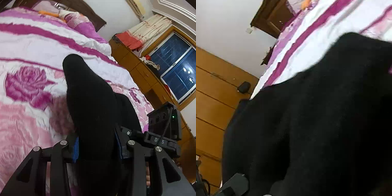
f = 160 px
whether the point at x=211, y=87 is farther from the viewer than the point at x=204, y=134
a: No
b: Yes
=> b
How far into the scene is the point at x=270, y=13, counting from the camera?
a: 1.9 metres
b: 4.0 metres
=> a
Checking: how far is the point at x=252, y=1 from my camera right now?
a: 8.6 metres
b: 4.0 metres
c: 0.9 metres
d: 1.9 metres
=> d
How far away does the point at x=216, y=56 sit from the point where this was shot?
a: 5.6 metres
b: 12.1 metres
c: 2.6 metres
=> c
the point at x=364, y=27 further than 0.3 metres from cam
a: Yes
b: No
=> b
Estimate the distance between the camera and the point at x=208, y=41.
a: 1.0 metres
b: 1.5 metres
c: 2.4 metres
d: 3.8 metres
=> c
